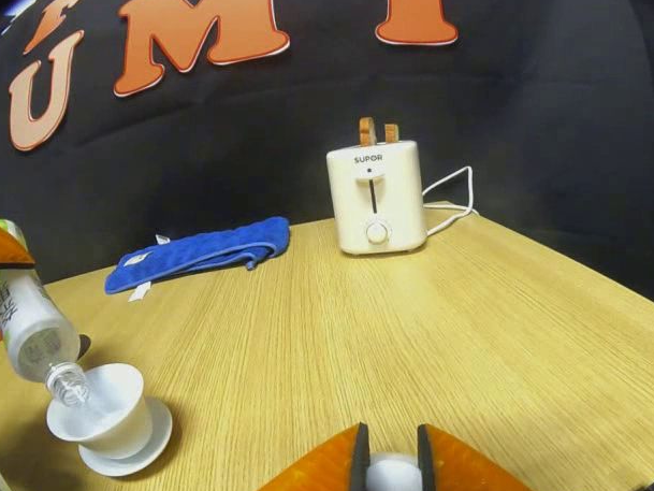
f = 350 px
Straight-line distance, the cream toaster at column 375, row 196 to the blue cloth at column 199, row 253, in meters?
0.32
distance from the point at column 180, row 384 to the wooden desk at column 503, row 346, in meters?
0.27
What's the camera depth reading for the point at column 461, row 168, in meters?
0.70
